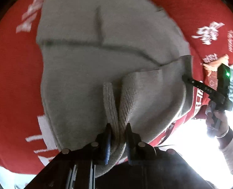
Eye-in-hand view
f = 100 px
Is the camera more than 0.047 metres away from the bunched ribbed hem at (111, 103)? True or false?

true

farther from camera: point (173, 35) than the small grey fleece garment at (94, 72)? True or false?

true

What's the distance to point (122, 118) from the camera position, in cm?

I'd estimate 11.5 centimetres.

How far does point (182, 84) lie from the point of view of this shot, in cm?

I'd estimate 21.1 centimetres.

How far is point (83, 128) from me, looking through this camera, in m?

I'd estimate 0.104 metres.

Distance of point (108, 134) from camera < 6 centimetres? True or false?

false

